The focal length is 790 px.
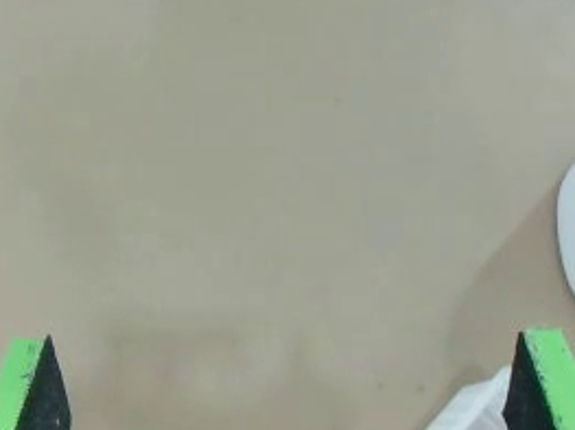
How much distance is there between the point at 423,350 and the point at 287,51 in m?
0.21

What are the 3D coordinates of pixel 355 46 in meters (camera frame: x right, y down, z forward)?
(0.045, -0.112, 0.522)

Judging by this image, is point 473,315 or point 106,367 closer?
point 106,367

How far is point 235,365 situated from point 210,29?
0.711ft

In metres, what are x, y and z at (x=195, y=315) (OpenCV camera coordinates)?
(-0.055, 0.061, 0.474)

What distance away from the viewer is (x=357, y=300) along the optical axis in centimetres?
49.0

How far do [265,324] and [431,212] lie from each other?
12.9 cm

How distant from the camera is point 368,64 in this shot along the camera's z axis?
1.712 feet

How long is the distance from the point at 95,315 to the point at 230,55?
187 millimetres

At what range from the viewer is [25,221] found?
0.47 meters

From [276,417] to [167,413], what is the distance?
6.5 cm

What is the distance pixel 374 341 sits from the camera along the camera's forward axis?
19.19 inches

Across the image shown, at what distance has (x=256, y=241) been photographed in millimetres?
488

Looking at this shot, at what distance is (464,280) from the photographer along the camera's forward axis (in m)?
0.50

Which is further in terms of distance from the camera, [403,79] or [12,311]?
[403,79]

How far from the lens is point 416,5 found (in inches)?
21.12

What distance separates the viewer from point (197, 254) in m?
0.48

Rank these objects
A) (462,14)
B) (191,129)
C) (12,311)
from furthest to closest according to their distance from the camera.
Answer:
1. (462,14)
2. (191,129)
3. (12,311)

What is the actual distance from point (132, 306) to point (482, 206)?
0.23 metres

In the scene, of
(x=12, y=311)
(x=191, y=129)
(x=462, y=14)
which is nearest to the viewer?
(x=12, y=311)

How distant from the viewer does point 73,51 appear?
19.40 inches

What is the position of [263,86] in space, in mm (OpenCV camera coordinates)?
(-16, -83, 508)
